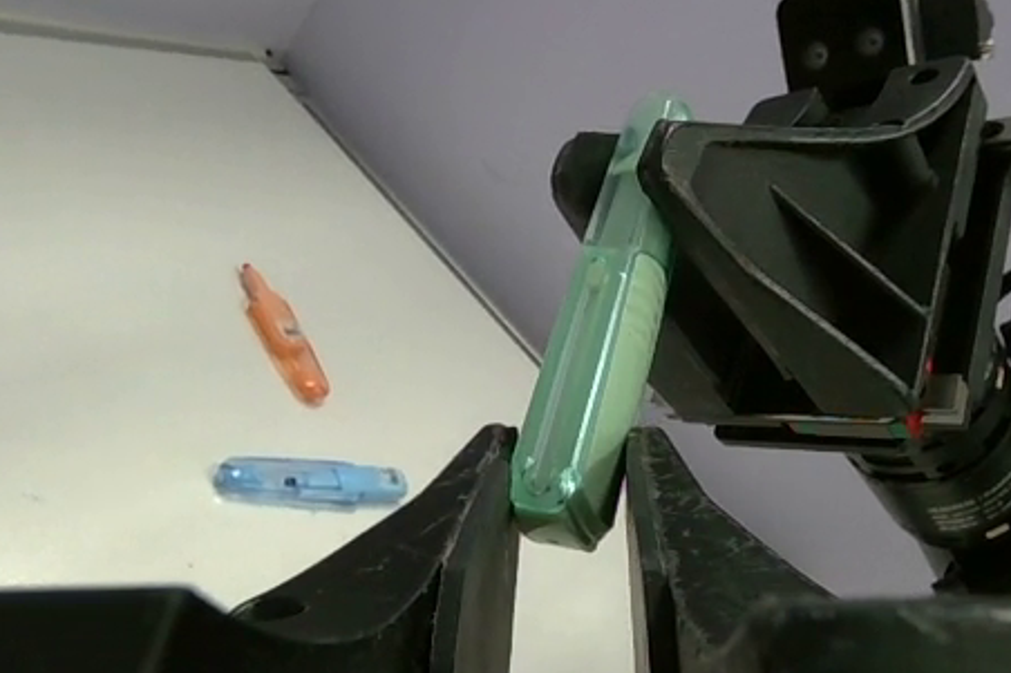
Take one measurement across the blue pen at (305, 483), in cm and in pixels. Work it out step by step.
Physical size ≈ 11.2 cm
Edge pixels: (213, 479), (405, 488)
Size in pixels = √((405 − 213)² + (488 − 479)²) = 192 px
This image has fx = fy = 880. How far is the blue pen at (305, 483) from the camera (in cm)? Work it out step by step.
Distance from the camera = focal length × physical size ÷ size in pixels = 880 × 11.2 ÷ 192 = 51.3 cm
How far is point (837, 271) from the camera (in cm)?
18.3
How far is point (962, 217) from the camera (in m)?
0.205
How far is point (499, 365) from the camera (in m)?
0.735
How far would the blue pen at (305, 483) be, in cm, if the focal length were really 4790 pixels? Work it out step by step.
Distance from the camera = focal length × physical size ÷ size in pixels = 4790 × 11.2 ÷ 192 = 279.4 cm
